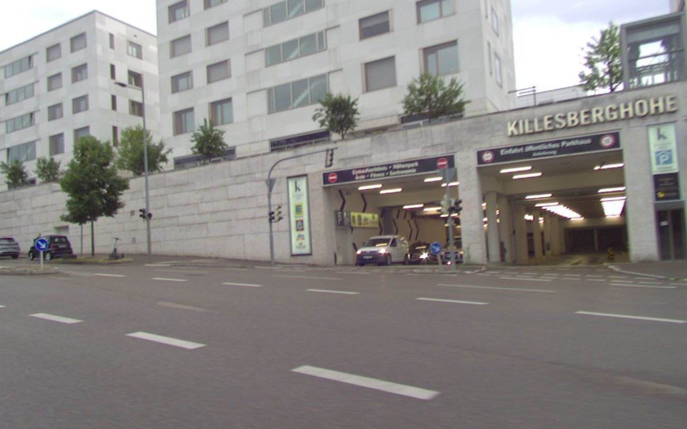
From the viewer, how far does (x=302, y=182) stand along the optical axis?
30297 millimetres

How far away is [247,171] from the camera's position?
3198 centimetres

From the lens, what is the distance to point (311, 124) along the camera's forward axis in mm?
35627

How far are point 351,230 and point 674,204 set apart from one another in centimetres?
1688

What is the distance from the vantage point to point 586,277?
54.0 ft

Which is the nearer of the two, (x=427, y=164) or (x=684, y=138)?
(x=684, y=138)

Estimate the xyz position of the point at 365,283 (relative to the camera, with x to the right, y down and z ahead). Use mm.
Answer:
(561, 1846, 14445)

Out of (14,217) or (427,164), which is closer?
(427,164)

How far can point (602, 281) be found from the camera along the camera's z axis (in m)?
14.9

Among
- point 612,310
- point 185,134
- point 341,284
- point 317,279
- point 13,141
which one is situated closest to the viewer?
point 612,310

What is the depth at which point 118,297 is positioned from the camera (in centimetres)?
1052

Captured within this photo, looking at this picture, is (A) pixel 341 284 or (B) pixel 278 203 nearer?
(A) pixel 341 284

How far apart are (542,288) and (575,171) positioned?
2088 centimetres

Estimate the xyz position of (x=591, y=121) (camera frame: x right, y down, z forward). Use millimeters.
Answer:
(10674, -3919, 23871)

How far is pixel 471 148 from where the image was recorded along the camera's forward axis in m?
26.1

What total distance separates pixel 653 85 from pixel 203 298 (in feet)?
69.4

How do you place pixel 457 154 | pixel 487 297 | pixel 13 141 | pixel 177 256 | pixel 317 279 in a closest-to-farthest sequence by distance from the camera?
pixel 487 297 → pixel 317 279 → pixel 457 154 → pixel 177 256 → pixel 13 141

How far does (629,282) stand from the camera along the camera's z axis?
575 inches

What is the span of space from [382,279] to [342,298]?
520 centimetres

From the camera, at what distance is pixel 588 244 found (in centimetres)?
7850

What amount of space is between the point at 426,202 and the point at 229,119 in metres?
16.1

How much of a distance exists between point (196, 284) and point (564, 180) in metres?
25.2

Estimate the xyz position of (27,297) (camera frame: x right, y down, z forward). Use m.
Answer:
(-7.09, 1.81, 11.01)
